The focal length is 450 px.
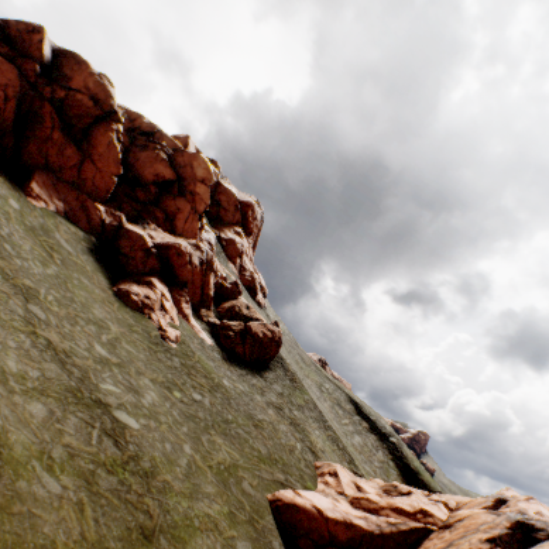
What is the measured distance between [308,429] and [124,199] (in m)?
28.2

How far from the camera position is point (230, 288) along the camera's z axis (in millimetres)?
51298

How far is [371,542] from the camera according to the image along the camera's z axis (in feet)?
76.9

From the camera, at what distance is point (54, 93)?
38.0 metres

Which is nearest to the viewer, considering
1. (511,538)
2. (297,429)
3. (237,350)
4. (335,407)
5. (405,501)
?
(511,538)

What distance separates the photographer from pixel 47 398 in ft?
63.4

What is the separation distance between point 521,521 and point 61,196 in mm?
36861

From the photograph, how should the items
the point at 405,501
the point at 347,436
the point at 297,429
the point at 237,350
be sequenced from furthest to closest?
the point at 347,436
the point at 237,350
the point at 297,429
the point at 405,501

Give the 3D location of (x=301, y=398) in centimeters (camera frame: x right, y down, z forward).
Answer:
(268, 1226, 4255)

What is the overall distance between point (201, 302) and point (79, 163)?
1510 centimetres

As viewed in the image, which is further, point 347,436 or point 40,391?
point 347,436

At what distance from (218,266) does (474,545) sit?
41235 mm

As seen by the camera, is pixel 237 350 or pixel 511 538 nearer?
pixel 511 538

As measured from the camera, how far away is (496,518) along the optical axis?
781 inches

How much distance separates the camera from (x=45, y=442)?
17.4m

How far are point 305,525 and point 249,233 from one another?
174 feet

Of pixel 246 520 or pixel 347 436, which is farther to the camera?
pixel 347 436

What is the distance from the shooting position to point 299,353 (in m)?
70.8

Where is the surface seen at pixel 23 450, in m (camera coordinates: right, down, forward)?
(-8.78, 6.30, 15.93)

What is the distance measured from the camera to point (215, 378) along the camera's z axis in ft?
113

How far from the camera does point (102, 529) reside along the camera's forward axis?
16.1 metres

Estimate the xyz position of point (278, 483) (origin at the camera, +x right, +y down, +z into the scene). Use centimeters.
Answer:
(29, 1376, 2794)

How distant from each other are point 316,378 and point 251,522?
43.4 meters
